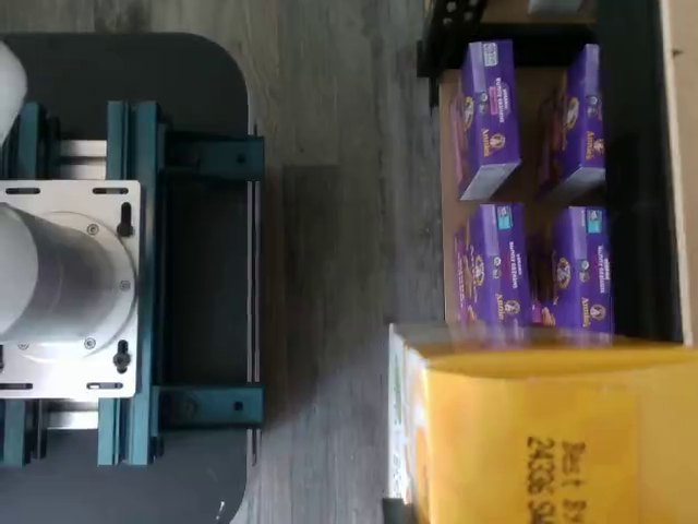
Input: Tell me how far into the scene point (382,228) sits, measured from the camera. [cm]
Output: That's 99 cm.
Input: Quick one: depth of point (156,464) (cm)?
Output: About 63 cm from the camera.
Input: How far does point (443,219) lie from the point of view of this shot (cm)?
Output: 92 cm, roughly.
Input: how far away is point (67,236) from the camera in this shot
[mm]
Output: Roughly 505 mm.
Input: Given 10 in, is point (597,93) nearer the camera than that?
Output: no
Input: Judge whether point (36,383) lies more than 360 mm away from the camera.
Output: yes
